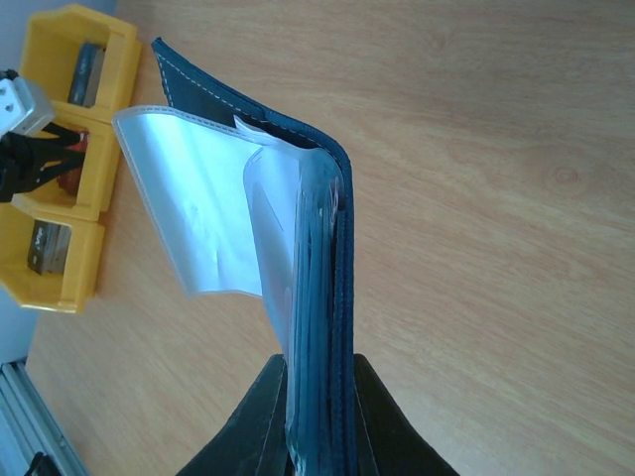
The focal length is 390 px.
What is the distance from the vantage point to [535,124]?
0.237 metres

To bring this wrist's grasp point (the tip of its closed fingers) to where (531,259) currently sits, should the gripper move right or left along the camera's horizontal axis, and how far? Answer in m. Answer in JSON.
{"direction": "right", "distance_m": 0.131}

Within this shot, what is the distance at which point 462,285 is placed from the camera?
0.256 m

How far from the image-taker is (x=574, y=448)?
217 mm

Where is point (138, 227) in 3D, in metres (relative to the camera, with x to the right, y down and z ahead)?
(-0.215, -0.009, 0.474)

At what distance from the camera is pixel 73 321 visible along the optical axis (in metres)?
0.554

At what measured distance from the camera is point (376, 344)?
0.947ft

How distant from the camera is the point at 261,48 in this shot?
37.4 centimetres

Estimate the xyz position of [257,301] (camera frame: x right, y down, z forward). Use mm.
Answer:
(-52, 61, 357)

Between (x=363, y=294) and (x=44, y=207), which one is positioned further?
(x=44, y=207)

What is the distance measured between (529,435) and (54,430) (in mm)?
640

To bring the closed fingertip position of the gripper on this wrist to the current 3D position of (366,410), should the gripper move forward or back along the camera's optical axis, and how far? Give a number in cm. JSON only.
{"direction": "back", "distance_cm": 3.2}

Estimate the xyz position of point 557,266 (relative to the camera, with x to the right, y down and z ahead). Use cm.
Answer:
(14.2, 1.8, 22.7)

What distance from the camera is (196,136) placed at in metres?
0.118

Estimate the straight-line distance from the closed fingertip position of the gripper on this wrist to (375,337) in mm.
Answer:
204

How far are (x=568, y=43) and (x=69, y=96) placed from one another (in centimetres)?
56.7

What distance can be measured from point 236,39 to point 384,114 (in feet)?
0.646

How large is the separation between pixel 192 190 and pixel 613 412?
0.796 feet

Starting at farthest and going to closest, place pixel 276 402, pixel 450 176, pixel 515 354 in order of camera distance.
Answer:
pixel 450 176, pixel 515 354, pixel 276 402

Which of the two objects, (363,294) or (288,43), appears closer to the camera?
(363,294)

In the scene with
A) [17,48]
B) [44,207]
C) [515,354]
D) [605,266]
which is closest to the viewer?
[605,266]

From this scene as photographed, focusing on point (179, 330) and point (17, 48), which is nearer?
point (179, 330)

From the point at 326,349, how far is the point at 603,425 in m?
0.226

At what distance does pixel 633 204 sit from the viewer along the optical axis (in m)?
0.208

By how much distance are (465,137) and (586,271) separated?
10.9 centimetres

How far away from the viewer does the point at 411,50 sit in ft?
0.939

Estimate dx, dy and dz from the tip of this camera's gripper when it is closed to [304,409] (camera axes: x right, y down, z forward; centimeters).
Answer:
(-0.2, -0.4, -3.0)
